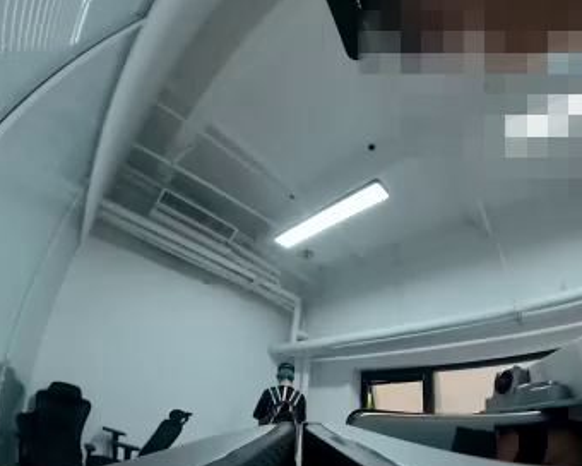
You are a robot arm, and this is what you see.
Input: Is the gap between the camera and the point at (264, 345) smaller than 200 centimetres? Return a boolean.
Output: False
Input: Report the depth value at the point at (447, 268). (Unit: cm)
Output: 273.3 centimetres
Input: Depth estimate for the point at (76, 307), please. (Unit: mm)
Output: 2107 millimetres
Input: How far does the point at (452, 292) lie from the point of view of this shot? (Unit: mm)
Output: 2550 millimetres
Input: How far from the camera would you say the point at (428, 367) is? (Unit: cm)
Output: 251.4 centimetres
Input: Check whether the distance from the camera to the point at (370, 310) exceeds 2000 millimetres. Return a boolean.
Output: True
